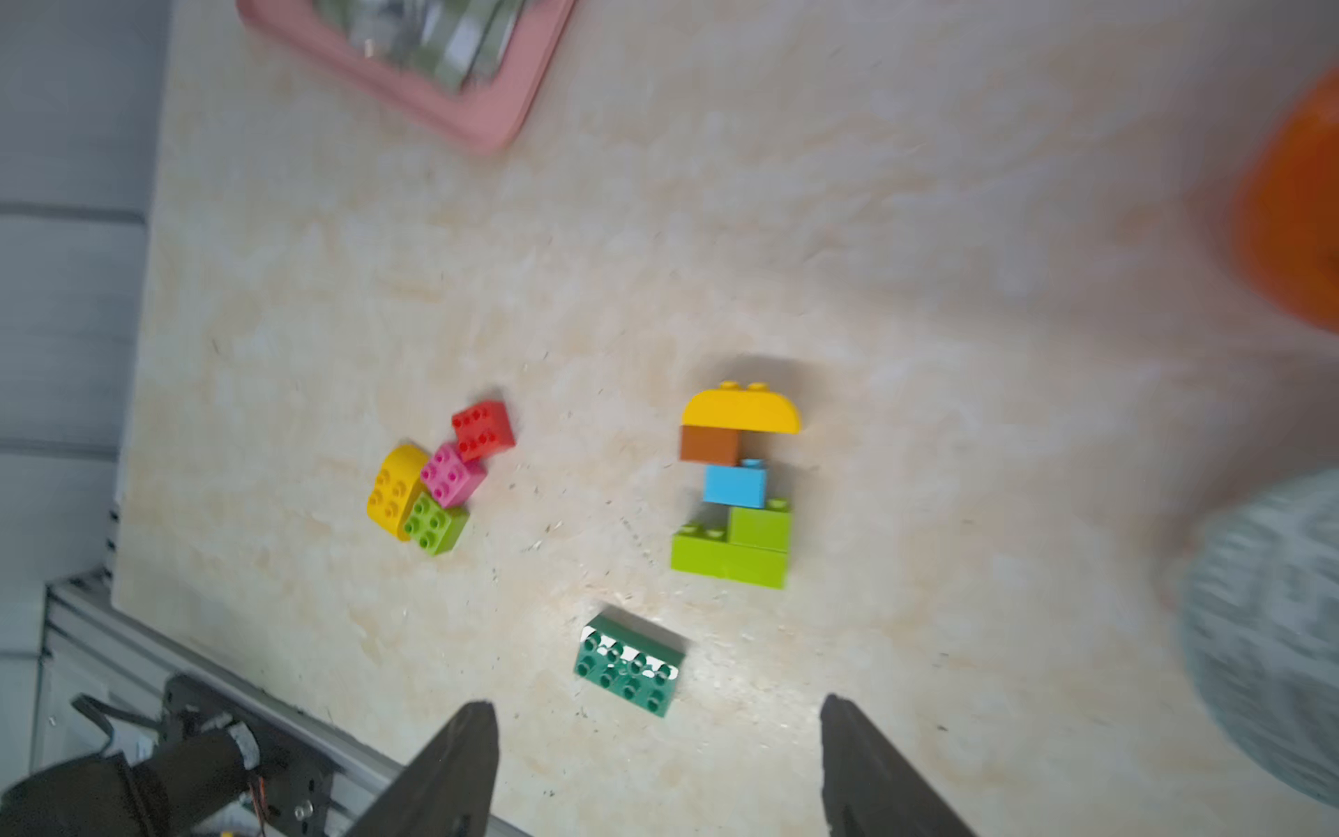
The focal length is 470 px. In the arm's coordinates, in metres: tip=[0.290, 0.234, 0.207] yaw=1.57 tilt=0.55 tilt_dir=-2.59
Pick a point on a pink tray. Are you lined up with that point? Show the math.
Pink tray: at (481, 117)
Where the gripper would land: (759, 547)
Error right in the image: about -0.196 m
Error up in the image: about 0.266 m
Image right, in the arm's axes = (cos(yaw), sin(yaw)) = (cos(1.57), sin(1.57)) = (0.001, 1.000)
Image up, in the arm's axes = (-sin(yaw), cos(yaw)) = (-1.000, 0.001)
Move = error right * image right + error up * image up = -0.196 * (0.001, 1.000) + 0.266 * (-1.000, 0.001) = (-0.266, -0.196) m
New position = tip + move = (0.290, 0.234) + (-0.266, -0.196) = (0.024, 0.038) m
Distance to move = sqrt((-0.266)^2 + (-0.196)^2) = 0.330 m
Lined up (within 0.02 m)? 0.330 >= 0.02, so no
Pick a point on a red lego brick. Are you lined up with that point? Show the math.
Red lego brick: at (481, 425)
Where the gripper would land: (759, 547)
Error right in the image: about -0.189 m
Error up in the image: about 0.063 m
Image right, in the arm's axes = (cos(yaw), sin(yaw)) = (cos(1.57), sin(1.57)) = (0.001, 1.000)
Image up, in the arm's axes = (-sin(yaw), cos(yaw)) = (-1.000, 0.001)
Move = error right * image right + error up * image up = -0.189 * (0.001, 1.000) + 0.063 * (-1.000, 0.001) = (-0.063, -0.189) m
New position = tip + move = (0.290, 0.234) + (-0.063, -0.189) = (0.227, 0.045) m
Distance to move = sqrt((-0.063)^2 + (-0.189)^2) = 0.199 m
Lined up (within 0.02 m)? 0.199 >= 0.02, so no
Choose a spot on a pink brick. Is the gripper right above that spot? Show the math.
Pink brick: at (453, 478)
Where the gripper would land: (759, 547)
Error right in the image: about -0.213 m
Error up in the image: about 0.029 m
Image right, in the arm's axes = (cos(yaw), sin(yaw)) = (cos(1.57), sin(1.57)) = (0.001, 1.000)
Image up, in the arm's axes = (-sin(yaw), cos(yaw)) = (-1.000, 0.001)
Move = error right * image right + error up * image up = -0.213 * (0.001, 1.000) + 0.029 * (-1.000, 0.001) = (-0.029, -0.213) m
New position = tip + move = (0.290, 0.234) + (-0.029, -0.213) = (0.261, 0.021) m
Distance to move = sqrt((-0.029)^2 + (-0.213)^2) = 0.215 m
Lined up (within 0.02 m)? 0.215 >= 0.02, so no
